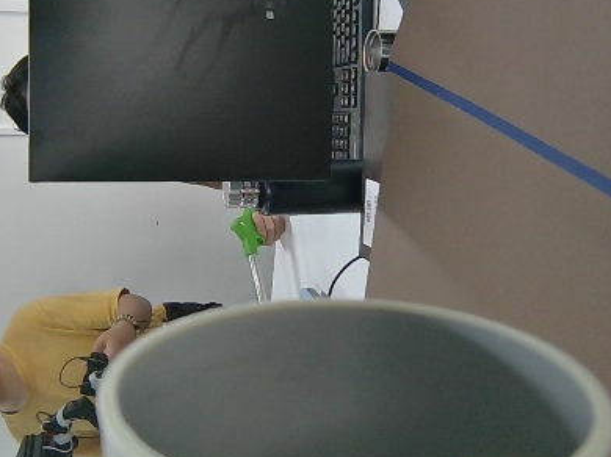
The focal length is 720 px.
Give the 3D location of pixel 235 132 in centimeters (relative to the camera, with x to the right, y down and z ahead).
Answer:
(-7.4, -10.2, 75.6)

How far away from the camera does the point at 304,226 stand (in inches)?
53.24

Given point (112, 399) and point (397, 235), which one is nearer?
point (112, 399)

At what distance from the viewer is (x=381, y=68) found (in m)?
0.86

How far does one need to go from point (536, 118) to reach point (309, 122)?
0.33 meters

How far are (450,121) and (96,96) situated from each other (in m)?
0.34

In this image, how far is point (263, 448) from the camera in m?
0.17

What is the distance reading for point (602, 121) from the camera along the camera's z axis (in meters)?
0.43

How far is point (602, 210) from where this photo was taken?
17.30 inches

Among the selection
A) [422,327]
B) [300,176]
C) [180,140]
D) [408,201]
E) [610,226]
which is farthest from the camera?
[300,176]

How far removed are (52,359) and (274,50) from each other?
1.55 metres

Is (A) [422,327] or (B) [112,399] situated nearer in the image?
(B) [112,399]

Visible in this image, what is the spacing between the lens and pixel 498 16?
53.0 cm

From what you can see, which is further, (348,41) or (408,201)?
(348,41)

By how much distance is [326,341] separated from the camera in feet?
0.53

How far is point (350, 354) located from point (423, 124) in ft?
1.68

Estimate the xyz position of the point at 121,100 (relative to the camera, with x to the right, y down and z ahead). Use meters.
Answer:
(-0.184, -0.128, 0.711)

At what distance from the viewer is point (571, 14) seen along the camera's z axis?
45.6cm

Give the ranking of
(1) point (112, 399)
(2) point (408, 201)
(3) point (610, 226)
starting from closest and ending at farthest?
1. (1) point (112, 399)
2. (3) point (610, 226)
3. (2) point (408, 201)

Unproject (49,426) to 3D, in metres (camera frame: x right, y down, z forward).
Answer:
(-0.524, 0.404, 1.494)

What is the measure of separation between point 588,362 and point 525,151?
0.479ft

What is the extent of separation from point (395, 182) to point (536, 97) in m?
0.23

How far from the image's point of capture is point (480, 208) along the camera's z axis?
0.57 meters
